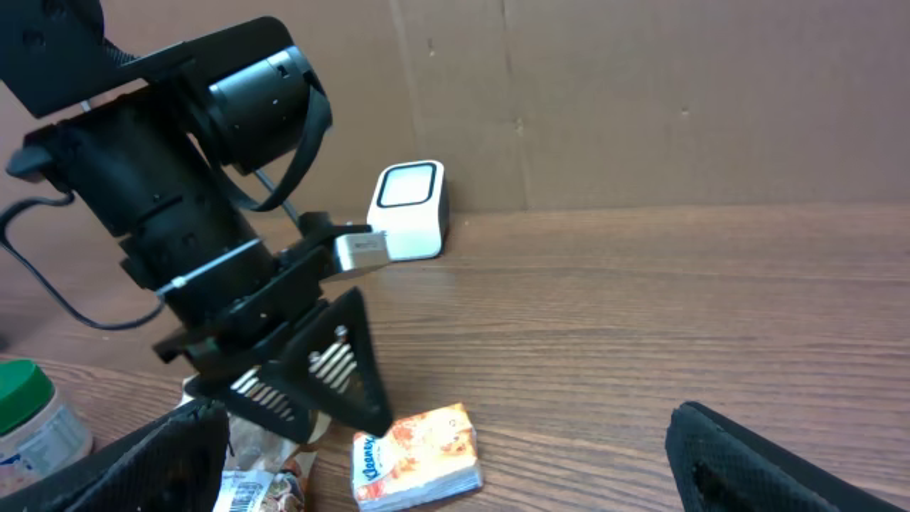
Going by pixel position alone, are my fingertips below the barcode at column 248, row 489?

No.

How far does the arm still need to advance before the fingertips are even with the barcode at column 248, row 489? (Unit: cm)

Approx. 11.8 centimetres.

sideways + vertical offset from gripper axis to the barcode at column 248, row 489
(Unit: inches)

Left by 4.8 inches, then down by 6.7 inches.

